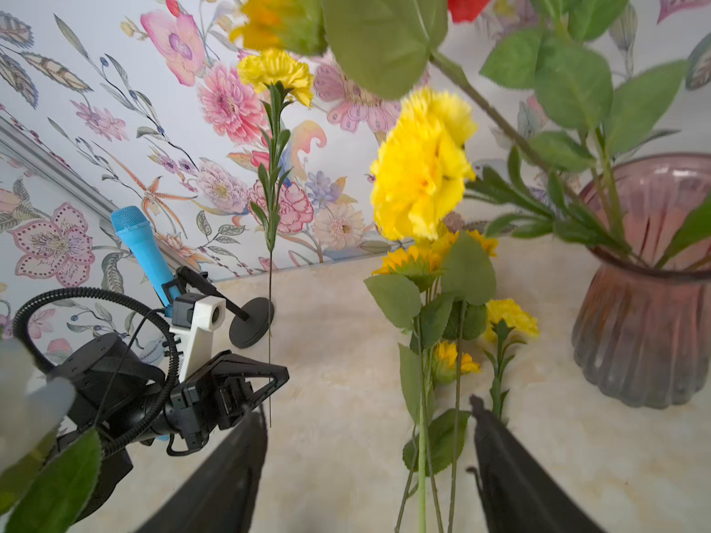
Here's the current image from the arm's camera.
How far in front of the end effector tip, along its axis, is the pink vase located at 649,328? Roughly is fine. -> 13 centimeters
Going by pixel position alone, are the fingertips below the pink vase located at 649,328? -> yes
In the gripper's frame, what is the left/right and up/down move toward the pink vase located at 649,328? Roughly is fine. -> 22 centimeters to the right, 6 centimeters down
